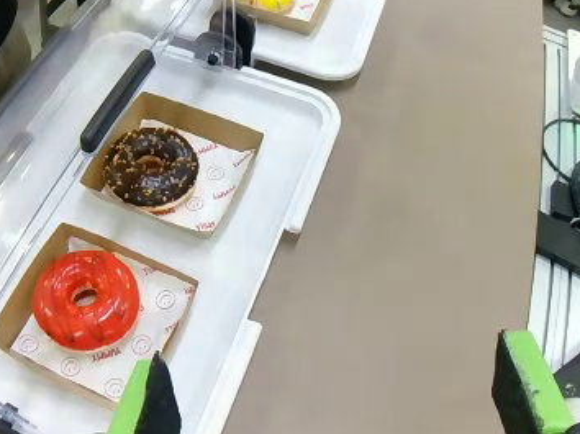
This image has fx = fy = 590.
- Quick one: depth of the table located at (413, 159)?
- The depth of the table located at (413, 159) is 64.8 centimeters.
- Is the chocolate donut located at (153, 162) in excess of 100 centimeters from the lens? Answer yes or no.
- no
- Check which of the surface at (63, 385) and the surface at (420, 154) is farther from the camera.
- Given the surface at (63, 385) and the surface at (420, 154), the farther one from the lens is the surface at (420, 154).
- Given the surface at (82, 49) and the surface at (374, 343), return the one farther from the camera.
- For the surface at (82, 49) versus the surface at (374, 343), the deeper object is the surface at (374, 343).
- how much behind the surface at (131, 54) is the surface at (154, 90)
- The extra depth of the surface at (154, 90) over the surface at (131, 54) is 18.1 centimeters.
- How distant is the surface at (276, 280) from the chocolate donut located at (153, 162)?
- The real-world distance between the chocolate donut located at (153, 162) and the surface at (276, 280) is approximately 16.5 centimeters.
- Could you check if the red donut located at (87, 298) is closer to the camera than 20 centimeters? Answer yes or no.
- no
